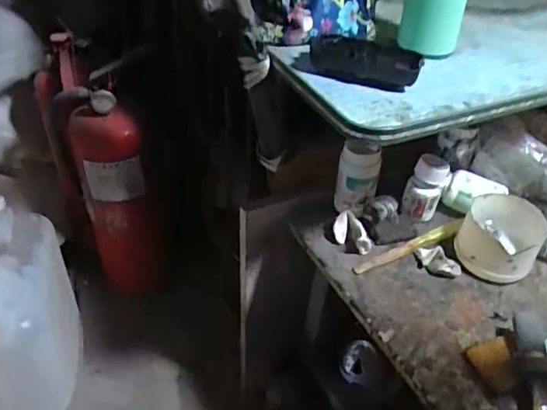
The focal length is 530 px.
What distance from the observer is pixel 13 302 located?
0.661 m

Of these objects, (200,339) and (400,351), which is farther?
(200,339)

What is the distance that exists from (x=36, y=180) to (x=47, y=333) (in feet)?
1.520

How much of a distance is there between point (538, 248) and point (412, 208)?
149mm

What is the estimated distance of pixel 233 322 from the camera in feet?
3.338

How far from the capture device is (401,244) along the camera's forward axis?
0.618 metres

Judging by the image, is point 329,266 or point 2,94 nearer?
point 329,266

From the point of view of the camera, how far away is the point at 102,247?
0.954 metres

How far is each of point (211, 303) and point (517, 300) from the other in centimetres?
59.3

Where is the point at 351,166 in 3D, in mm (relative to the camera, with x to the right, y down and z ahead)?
(90, -44, 606)

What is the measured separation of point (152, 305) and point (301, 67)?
0.672 m

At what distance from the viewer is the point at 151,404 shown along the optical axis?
2.968 feet

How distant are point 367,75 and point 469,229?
22.8cm

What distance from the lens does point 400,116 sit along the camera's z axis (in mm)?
485

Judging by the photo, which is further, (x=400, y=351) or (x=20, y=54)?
(x=20, y=54)

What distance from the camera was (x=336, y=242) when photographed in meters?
0.618

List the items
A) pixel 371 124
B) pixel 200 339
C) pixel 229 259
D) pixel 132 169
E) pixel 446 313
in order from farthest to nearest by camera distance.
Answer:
pixel 200 339
pixel 229 259
pixel 132 169
pixel 446 313
pixel 371 124

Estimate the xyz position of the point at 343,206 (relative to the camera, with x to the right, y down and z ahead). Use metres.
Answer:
(0.085, 0.002, 0.643)

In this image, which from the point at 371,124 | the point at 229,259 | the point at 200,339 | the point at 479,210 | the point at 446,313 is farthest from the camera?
the point at 200,339

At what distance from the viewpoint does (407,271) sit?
1.967ft

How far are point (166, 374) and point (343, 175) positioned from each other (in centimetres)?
51.7

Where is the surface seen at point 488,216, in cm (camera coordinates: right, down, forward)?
(26.0, 1.4, 62.8)

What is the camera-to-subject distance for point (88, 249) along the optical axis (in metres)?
1.036
